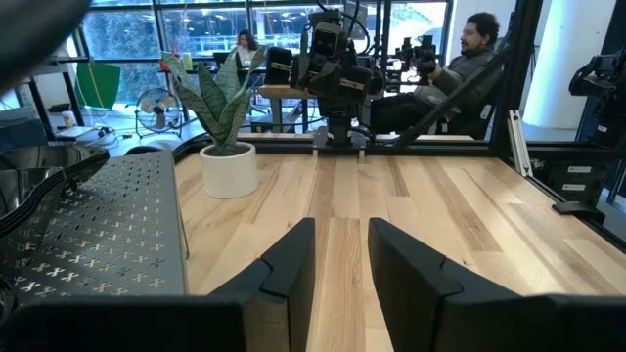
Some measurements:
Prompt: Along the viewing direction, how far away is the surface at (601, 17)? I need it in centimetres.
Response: Around 332.1 centimetres.

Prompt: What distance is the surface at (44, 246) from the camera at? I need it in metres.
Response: It's roughly 0.181 metres from the lens.

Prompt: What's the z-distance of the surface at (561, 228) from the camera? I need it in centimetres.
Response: Looks like 44.2 centimetres.

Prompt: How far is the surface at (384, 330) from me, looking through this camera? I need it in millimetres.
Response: Around 290 millimetres.

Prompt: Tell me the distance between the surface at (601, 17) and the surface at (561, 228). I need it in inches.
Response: Looks like 169.9 inches.

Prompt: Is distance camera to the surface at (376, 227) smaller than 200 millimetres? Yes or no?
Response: yes

